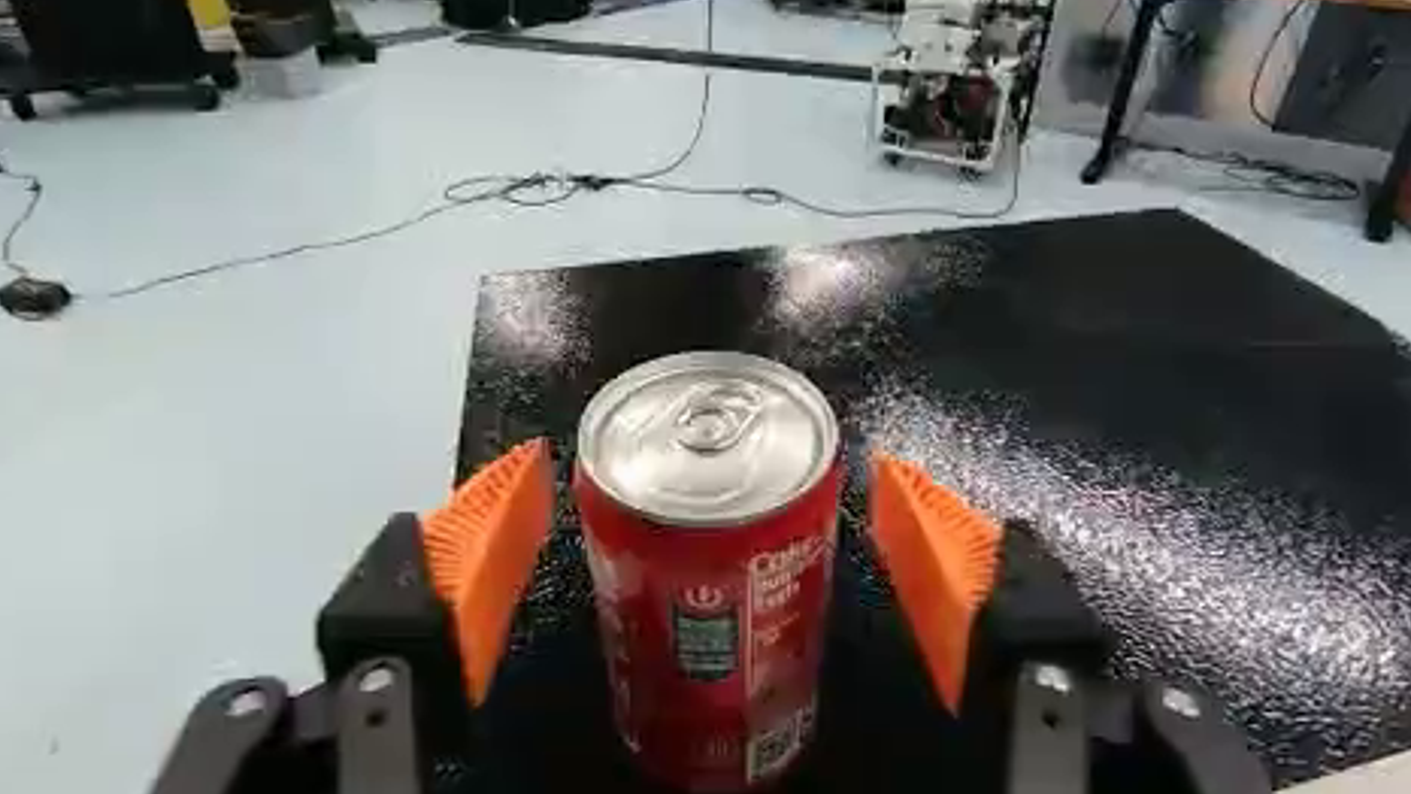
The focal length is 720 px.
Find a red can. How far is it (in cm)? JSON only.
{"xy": [707, 450], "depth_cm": 16.7}
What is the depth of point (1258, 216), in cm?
249.3
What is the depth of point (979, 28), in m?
2.601
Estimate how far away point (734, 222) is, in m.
2.426
